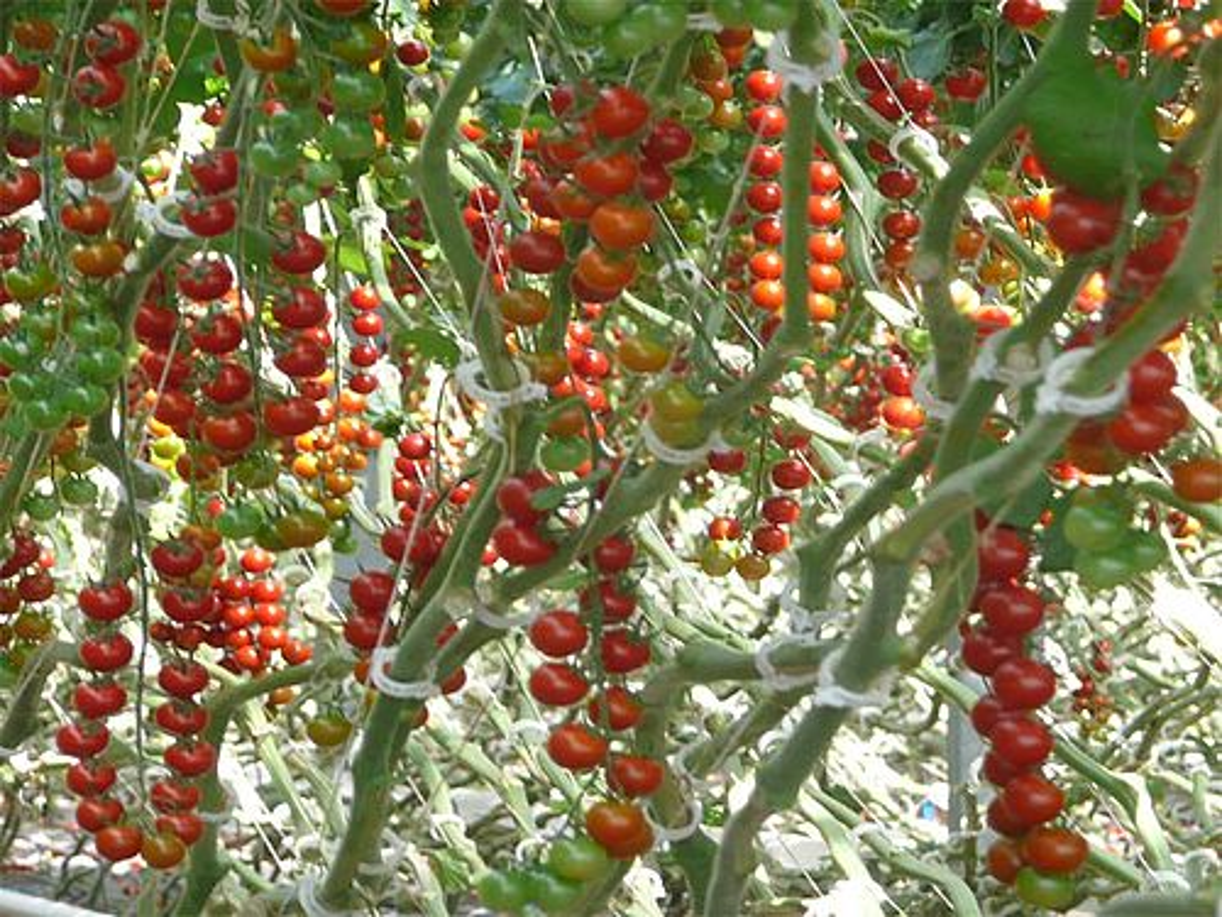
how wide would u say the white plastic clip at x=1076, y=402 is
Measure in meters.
0.031 meters.
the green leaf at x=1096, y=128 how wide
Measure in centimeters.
5.6 centimeters.
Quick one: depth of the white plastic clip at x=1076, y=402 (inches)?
47.2 inches.
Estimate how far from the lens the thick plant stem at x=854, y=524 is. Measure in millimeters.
1530 millimeters.
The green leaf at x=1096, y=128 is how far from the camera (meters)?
1.242 meters.
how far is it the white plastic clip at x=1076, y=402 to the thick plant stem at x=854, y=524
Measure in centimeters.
34.1 centimeters.
